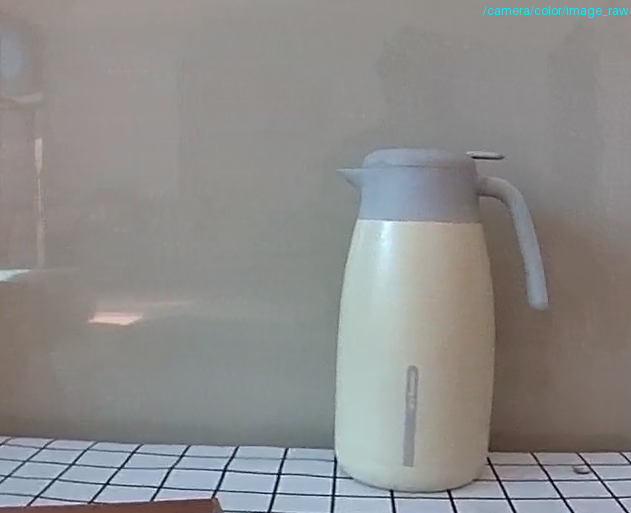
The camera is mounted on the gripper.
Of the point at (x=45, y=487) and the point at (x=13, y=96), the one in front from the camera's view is the point at (x=45, y=487).
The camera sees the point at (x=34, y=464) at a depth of 590 millimeters.
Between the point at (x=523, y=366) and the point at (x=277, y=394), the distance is 243 millimeters.
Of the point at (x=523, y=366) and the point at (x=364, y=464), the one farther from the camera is the point at (x=523, y=366).
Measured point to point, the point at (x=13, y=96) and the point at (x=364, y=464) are 512 millimeters apart.
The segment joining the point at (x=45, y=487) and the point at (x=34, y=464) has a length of 62 millimeters.
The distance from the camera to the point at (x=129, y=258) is 692 millimeters.
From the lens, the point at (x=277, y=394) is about 685 millimeters away.
